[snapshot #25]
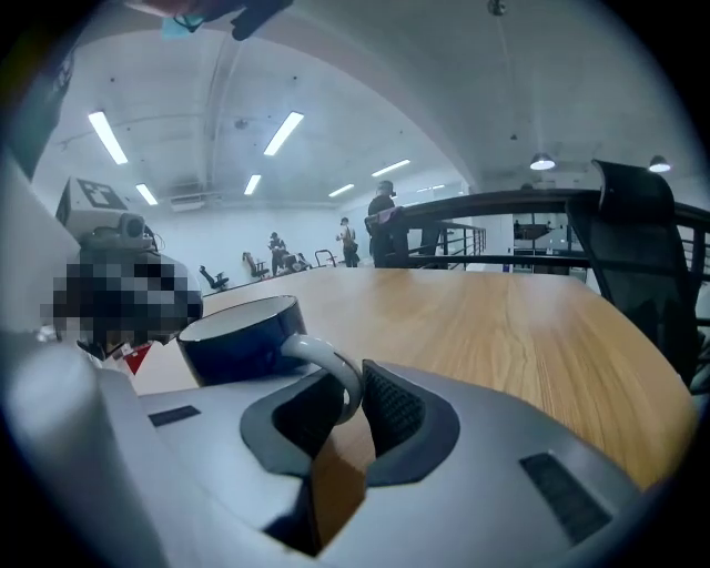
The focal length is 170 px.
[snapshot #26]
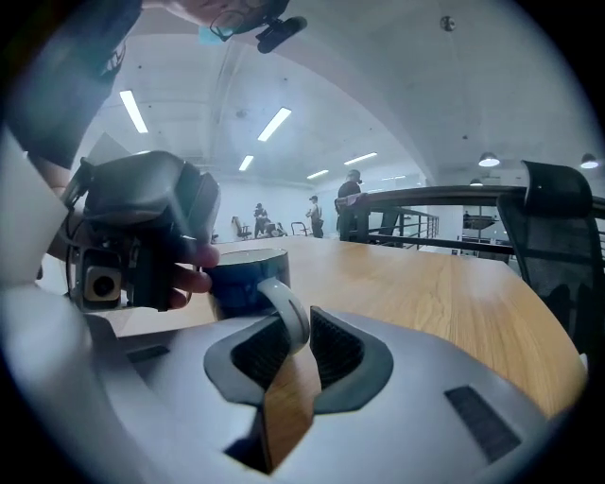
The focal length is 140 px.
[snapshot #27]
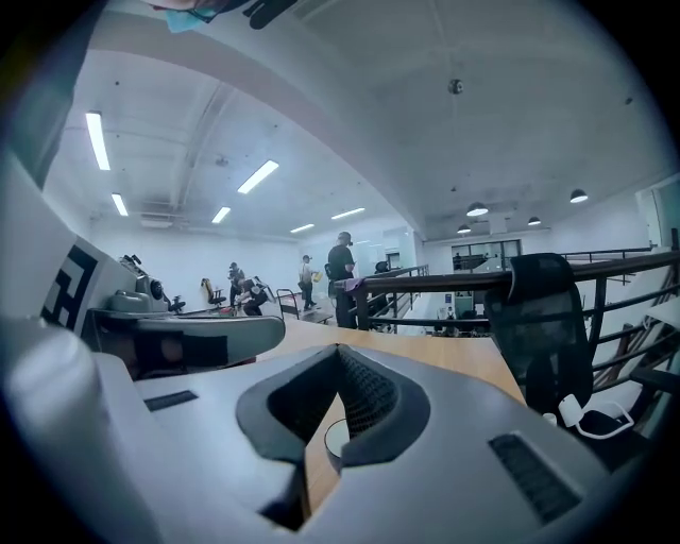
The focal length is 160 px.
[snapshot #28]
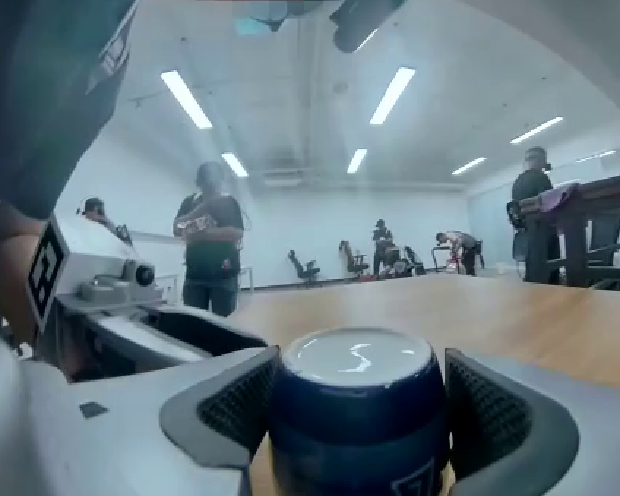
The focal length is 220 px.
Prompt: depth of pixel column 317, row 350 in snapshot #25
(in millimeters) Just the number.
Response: 86

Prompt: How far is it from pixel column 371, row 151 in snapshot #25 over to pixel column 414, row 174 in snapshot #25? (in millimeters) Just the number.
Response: 1523

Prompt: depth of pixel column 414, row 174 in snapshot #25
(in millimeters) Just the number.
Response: 4359

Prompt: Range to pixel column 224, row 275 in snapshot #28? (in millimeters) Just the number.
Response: 1608

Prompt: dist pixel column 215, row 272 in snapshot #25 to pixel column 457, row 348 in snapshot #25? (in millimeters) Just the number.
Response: 5643

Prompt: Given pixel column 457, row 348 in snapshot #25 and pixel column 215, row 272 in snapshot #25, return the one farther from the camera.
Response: pixel column 215, row 272 in snapshot #25

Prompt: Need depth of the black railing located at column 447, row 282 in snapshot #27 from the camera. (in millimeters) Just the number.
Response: 676

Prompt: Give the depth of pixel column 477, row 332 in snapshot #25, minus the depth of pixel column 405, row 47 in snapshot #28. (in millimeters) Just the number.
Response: -1841

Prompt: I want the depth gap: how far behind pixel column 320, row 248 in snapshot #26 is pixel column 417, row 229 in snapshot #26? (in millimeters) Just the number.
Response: 1789

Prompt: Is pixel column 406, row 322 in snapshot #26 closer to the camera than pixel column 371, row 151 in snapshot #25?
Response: Yes

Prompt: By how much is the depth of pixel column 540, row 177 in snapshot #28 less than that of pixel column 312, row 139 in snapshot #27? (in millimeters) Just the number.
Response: 1353

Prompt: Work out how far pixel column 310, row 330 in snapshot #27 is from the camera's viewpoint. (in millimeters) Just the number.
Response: 882

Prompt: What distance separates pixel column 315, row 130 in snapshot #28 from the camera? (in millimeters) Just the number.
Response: 4000

